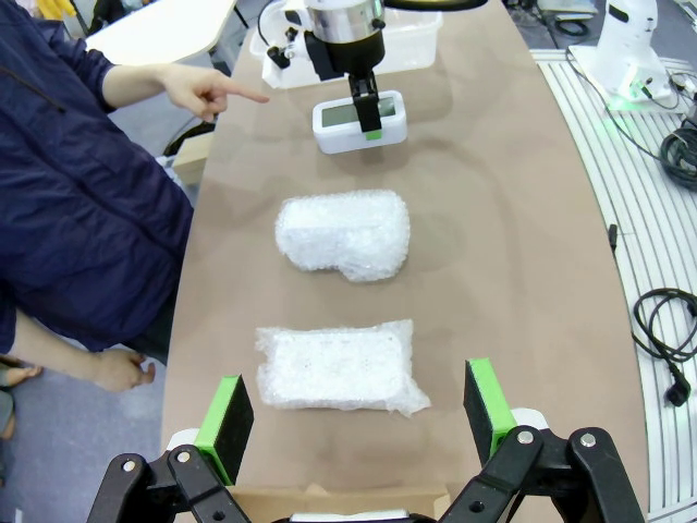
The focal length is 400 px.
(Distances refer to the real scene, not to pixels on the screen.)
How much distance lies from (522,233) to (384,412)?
0.28 meters

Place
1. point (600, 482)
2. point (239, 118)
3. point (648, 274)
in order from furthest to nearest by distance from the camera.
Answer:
1. point (239, 118)
2. point (648, 274)
3. point (600, 482)

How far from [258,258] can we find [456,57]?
0.50m

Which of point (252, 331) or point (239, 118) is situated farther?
point (239, 118)

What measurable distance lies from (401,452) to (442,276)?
21.3 cm

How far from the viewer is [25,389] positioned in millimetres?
1649

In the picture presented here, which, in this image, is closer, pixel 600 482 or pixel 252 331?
pixel 600 482

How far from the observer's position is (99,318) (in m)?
0.53

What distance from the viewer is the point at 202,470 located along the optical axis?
83 millimetres

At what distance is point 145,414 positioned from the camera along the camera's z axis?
148.0 centimetres

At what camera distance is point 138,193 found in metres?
0.56

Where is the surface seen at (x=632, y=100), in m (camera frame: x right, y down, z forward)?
(0.620, -0.370, 0.663)

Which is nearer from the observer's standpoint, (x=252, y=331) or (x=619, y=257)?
(x=252, y=331)

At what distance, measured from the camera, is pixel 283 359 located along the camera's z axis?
40.8 cm

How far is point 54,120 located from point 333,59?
0.40 meters

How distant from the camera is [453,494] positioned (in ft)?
1.20

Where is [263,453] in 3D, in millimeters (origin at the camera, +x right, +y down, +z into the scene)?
(-104, 217, 421)

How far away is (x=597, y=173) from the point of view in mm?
635

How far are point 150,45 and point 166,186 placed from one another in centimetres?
64.6

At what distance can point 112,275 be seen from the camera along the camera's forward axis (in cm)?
52.5

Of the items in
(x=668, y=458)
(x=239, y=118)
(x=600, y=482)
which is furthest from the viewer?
(x=239, y=118)

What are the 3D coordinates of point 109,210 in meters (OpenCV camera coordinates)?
(-0.367, -0.087, 0.517)

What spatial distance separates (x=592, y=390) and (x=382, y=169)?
15.90 inches
